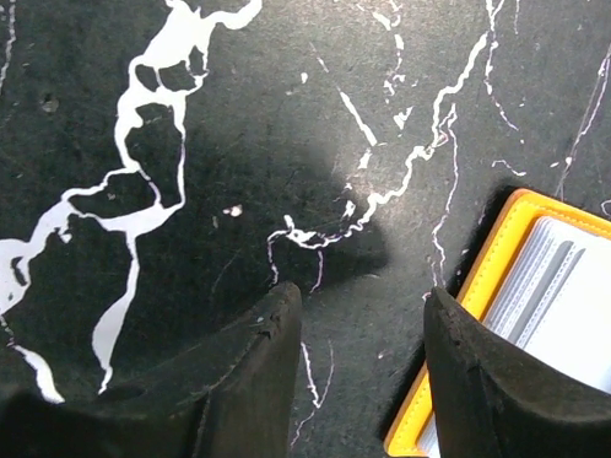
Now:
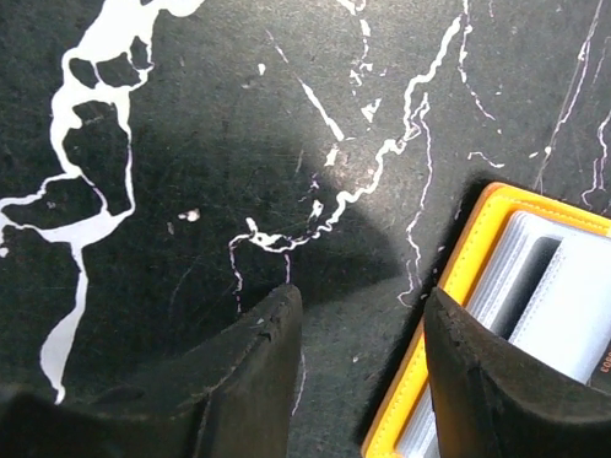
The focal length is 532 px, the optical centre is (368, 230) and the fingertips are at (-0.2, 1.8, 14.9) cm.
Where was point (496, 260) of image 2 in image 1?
[520, 263]
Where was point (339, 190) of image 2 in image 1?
[370, 192]
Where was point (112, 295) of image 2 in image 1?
[159, 282]
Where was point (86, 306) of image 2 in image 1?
[136, 291]
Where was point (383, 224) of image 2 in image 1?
[410, 225]
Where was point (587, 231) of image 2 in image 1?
[610, 240]
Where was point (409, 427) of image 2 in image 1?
[430, 423]
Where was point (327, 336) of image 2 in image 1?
[354, 332]
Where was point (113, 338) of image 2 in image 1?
[158, 323]
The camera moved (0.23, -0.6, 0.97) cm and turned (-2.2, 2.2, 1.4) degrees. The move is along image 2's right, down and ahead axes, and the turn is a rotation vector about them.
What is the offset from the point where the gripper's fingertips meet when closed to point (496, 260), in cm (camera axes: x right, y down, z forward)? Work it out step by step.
Match in image 1: (520, 263)
Lens distortion: small
Corrected for the turn = (520, 263) rotated by (2.2, -2.2, -1.4) degrees = (498, 239)
Disparity in y = 239 - 260 = -21 px
Pixels from centre = 239 - 230 = 9 px
Depth = (focal length * move down - pixels from centre * move ahead) / disparity = (532 * (-0.6) - 9 * 0.97) / (-21) = (-319.2 - 8.73) / (-21) = -327.93 / (-21) = 15.6 cm
Right of the camera = (x - centre x) * depth / focal length = (496 - 368) * 15.6 / 532 = 3.8 cm
Down from the camera = (y - centre y) * depth / focal length = (260 - 230) * 15.6 / 532 = 0.9 cm
From the fingertips = (right, down, depth) - fingertips = (3.8, 0.9, 15.6) - (-0.2, 1.8, 14.9) = (4.0, -0.9, 0.7) cm
Would closing now pinch that exact spot? maybe
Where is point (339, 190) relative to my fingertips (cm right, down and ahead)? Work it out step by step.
Match in image 1: (370, 192)
Lens distortion: small
Corrected for the turn = (370, 192) rotated by (2.2, -2.2, -1.4) degrees = (348, 172)
Disparity in y = 172 - 190 = -18 px
Pixels from centre = 172 - 230 = -58 px
Depth = (focal length * move down - pixels from centre * move ahead) / disparity = (532 * (-0.6) - (-58) * 0.97) / (-18) = (-319.2 - (-56.26)) / (-18) = -262.94 / (-18) = 14.6 cm
Right of the camera = (x - centre x) * depth / focal length = (339 - 368) * 14.6 / 532 = -0.8 cm
Down from the camera = (y - centre y) * depth / focal length = (190 - 230) * 14.6 / 532 = -1.1 cm
From the fingertips = (right, down, depth) - fingertips = (-0.8, -1.1, 14.6) - (-0.2, 1.8, 14.9) = (-0.6, -2.9, -0.3) cm
Would closing now pinch that exact spot? no
